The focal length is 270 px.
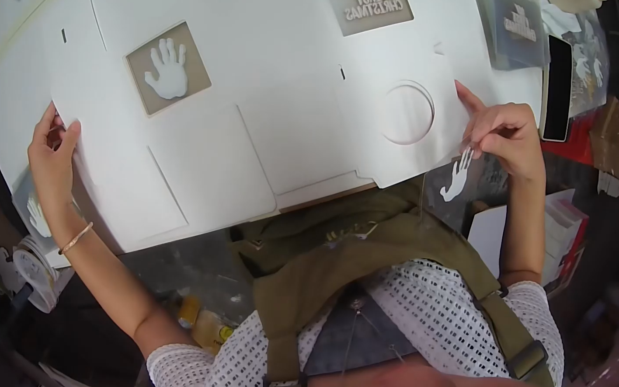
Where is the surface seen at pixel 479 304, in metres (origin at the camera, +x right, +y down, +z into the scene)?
(0.165, 0.108, 0.207)

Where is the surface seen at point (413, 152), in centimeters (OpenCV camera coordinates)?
(12.1, -4.6, 29.5)

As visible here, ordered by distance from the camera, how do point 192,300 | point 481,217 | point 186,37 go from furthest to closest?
point 192,300, point 481,217, point 186,37

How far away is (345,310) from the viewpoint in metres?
0.246

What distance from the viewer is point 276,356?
208 millimetres

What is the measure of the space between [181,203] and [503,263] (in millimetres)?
486

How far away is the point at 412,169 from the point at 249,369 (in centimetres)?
28.0

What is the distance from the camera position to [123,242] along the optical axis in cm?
31.2

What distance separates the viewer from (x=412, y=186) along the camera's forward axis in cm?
39.6

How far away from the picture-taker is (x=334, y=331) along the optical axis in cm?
23.3

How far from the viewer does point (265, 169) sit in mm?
285

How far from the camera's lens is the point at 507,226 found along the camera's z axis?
324 millimetres

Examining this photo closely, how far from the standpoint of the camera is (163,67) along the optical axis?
22.7 cm

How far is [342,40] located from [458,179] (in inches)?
6.87

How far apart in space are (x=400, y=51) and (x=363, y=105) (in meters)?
0.073

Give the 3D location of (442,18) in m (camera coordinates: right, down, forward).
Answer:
(0.155, -0.195, 0.232)

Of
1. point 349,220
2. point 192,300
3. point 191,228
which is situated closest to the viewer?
point 191,228

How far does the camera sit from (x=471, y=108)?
26.9cm

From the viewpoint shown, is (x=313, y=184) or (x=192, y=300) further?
(x=192, y=300)

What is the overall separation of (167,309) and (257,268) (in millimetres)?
1186

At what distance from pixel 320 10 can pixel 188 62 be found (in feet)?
0.470

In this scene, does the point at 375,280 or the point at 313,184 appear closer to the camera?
the point at 375,280
